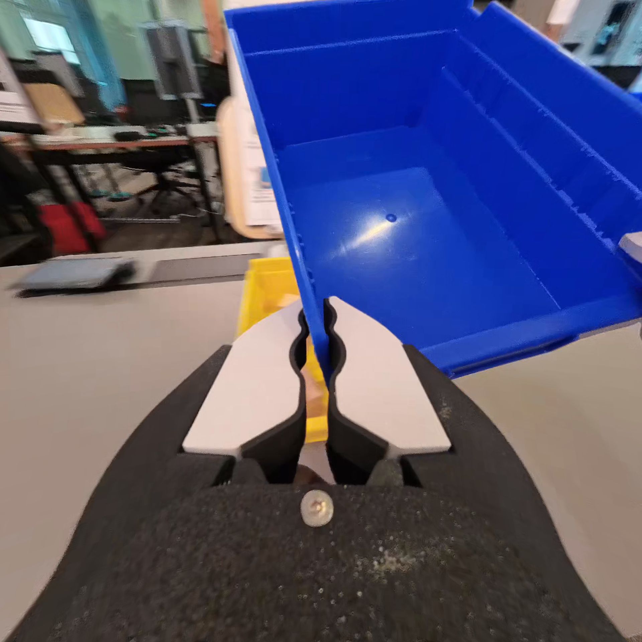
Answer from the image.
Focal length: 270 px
Prompt: Which sits in front relative to the camera, pixel [419, 124] or pixel [9, 169]?
A: pixel [419, 124]
B: pixel [9, 169]
Response: A: pixel [419, 124]

Prompt: Of the two, pixel [373, 42] and pixel [599, 215], which is closest to the camera?
A: pixel [599, 215]
B: pixel [373, 42]
Response: A: pixel [599, 215]

Prompt: Compute the depth of pixel [39, 587] in camera coordinates.
A: 4.4 in
B: 14.2 in
C: 9.6 in
D: 6.5 in
Response: C: 9.6 in

Prompt: Need depth of pixel [299, 123] from the camera.
A: 46.5 in
B: 10.9 in
C: 22.5 in
D: 95.9 in
Response: B: 10.9 in

Prompt: What is the depth value of pixel [353, 206]?
A: 21.5 in
B: 2.2 in
C: 4.7 in
D: 10.0 in
Response: D: 10.0 in

